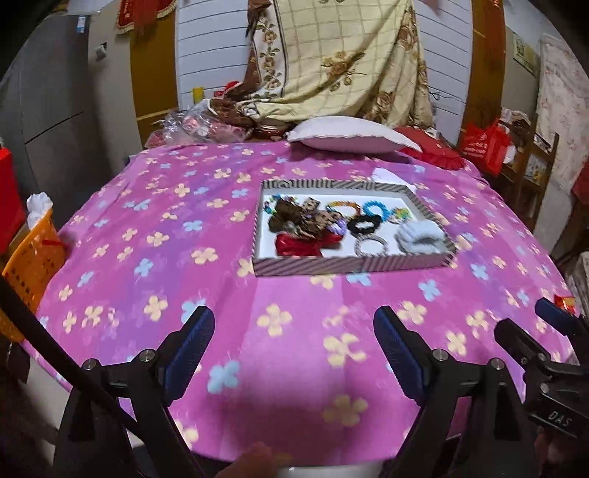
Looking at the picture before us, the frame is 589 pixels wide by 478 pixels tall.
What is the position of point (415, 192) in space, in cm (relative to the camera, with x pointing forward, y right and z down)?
(52.6, 32.0, -14.2)

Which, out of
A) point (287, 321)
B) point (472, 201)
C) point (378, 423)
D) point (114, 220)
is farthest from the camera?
point (472, 201)

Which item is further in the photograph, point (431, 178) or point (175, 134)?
point (175, 134)

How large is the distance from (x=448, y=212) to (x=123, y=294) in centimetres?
69.7

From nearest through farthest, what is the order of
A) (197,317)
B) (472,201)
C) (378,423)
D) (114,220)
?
(197,317)
(378,423)
(114,220)
(472,201)

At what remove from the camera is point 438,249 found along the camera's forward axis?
13.48 inches

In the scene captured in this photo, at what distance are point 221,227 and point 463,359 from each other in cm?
43.7

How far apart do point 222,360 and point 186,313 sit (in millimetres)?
83

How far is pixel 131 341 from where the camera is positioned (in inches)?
8.52

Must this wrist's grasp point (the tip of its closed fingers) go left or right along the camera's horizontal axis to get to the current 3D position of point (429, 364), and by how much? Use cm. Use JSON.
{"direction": "right", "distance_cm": 4.9}

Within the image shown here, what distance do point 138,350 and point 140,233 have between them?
0.25 m

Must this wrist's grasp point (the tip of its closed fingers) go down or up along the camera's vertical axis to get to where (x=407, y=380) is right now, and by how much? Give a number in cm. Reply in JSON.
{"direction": "down", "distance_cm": 1.8}

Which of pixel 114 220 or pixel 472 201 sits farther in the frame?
pixel 472 201

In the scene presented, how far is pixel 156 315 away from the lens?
9.86 inches

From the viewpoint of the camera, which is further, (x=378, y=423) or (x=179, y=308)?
(x=179, y=308)

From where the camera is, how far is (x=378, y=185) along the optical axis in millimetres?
468

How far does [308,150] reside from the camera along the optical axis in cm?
68.5

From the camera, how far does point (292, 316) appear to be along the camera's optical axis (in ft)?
0.87

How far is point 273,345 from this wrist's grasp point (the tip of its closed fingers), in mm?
131

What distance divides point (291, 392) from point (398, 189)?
46.3cm

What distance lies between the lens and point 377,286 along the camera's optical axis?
0.986 ft

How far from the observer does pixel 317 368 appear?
0.711ft

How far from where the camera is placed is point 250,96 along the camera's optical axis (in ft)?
2.99

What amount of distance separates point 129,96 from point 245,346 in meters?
1.63

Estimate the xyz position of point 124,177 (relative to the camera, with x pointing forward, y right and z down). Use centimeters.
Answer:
(56.9, -56.6, -22.9)

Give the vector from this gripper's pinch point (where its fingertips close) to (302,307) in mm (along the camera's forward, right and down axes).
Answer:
(144, 10, 42)

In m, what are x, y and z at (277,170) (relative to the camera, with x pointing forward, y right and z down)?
(0.578, -0.046, -0.203)
